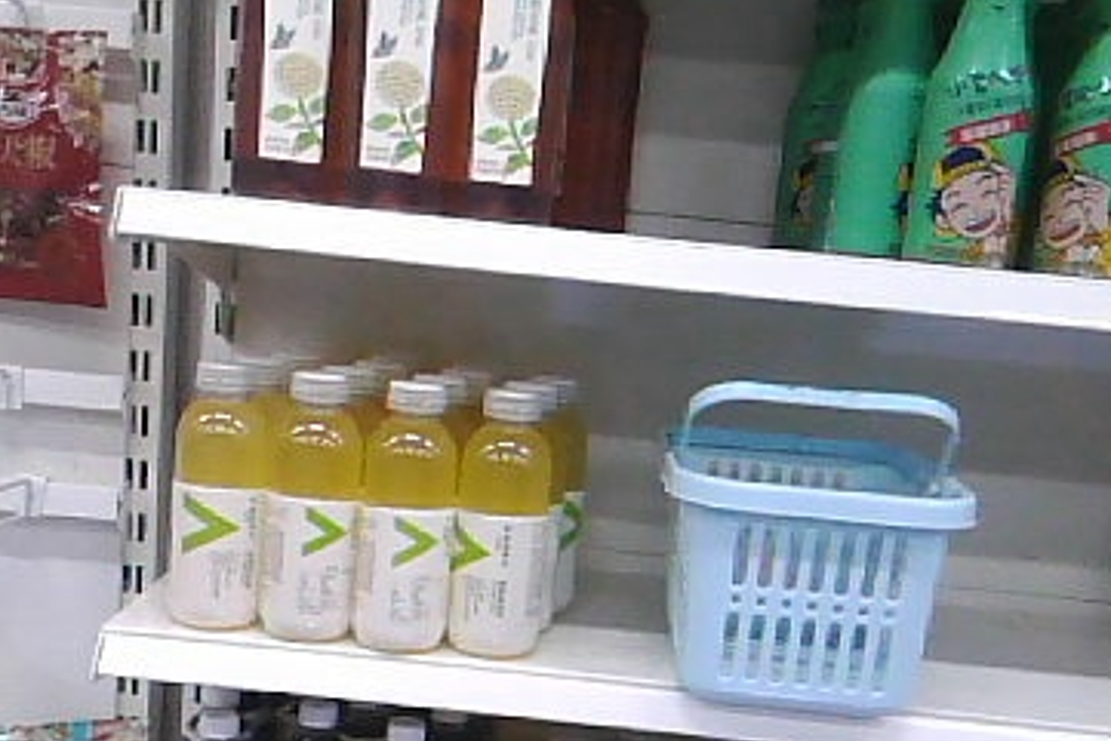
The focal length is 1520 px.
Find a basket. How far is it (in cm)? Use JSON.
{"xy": [804, 607], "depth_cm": 96.7}
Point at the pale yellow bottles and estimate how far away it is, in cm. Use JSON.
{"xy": [373, 521], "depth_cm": 101.1}
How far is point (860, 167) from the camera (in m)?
1.015
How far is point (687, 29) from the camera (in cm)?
124.0
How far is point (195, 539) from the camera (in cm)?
102.3
